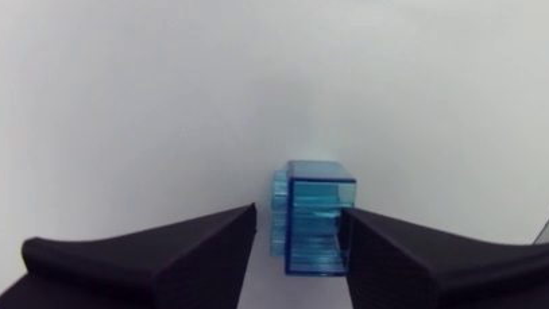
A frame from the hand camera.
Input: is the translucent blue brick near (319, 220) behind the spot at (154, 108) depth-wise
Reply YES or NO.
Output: NO
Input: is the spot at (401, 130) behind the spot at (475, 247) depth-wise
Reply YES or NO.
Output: YES
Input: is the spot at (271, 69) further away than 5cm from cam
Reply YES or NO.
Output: YES
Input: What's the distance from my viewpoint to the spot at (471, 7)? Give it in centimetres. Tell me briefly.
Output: Around 10.4cm.
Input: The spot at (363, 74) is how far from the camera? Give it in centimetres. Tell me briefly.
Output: 11.0cm, roughly.
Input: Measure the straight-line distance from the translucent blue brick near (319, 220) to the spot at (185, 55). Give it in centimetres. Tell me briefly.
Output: About 7.8cm apart.
